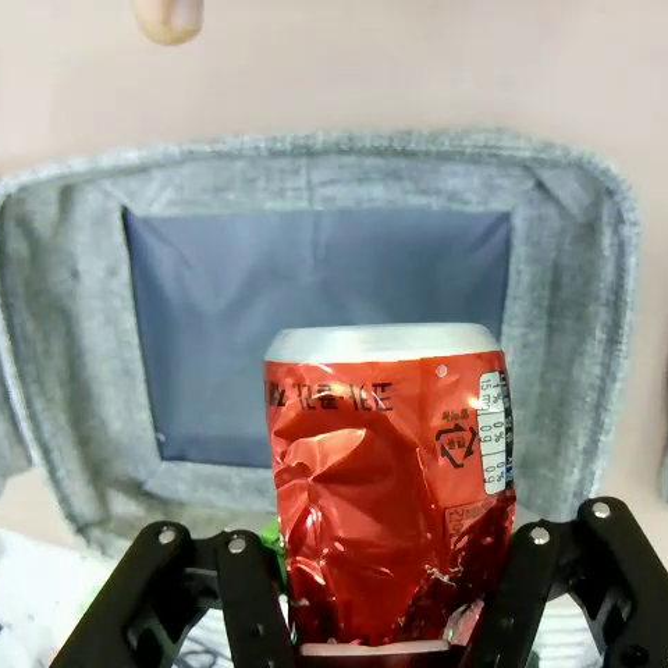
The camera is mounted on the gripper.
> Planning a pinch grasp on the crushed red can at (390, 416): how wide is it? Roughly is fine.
5 centimetres
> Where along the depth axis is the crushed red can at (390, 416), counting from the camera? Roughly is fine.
9 centimetres
